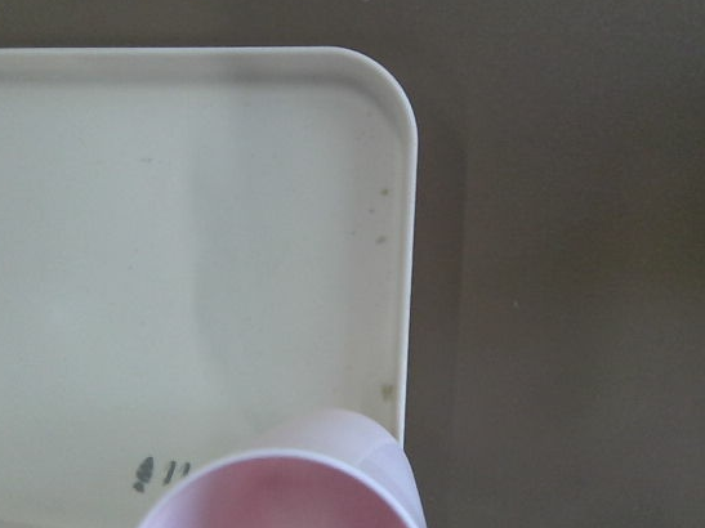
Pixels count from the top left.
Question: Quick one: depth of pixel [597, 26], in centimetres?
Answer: Roughly 20.3 cm.

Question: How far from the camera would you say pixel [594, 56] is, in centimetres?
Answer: Roughly 20.4 cm.

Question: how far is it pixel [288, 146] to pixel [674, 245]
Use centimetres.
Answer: Roughly 14.6 cm.

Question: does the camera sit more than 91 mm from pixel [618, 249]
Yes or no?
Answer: Yes.

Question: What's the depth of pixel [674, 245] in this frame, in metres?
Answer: Roughly 0.204 m.

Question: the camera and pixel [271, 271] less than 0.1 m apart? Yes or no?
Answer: No.

